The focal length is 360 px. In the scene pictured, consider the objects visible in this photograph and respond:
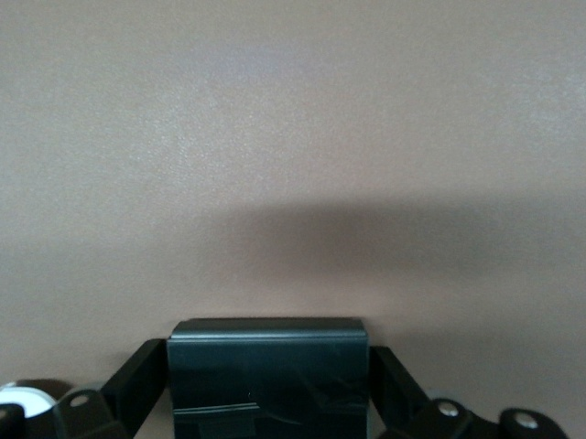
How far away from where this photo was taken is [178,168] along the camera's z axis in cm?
13.5

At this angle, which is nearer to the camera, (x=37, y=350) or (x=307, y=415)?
(x=307, y=415)

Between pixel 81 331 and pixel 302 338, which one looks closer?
pixel 302 338

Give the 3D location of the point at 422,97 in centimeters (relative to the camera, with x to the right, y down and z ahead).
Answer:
(4.7, -4.5, 12.9)

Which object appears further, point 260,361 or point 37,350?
point 37,350

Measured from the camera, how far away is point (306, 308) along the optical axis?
13.8 cm

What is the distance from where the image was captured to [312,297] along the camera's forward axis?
138 mm

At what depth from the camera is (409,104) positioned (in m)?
0.130

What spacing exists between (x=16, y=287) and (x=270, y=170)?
0.114 meters

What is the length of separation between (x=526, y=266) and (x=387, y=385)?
6.9cm

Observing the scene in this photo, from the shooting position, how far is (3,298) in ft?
0.468

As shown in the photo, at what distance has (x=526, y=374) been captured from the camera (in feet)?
0.450

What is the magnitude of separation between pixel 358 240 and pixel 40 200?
0.412 ft

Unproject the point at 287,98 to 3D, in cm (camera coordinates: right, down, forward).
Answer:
(-0.3, -4.6, 13.1)

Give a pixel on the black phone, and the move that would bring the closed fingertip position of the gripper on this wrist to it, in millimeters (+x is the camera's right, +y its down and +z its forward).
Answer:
(270, 375), offset (2, -6, -42)

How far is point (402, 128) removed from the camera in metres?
0.131

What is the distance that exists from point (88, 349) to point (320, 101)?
0.445ft

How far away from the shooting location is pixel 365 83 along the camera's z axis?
13.0 centimetres
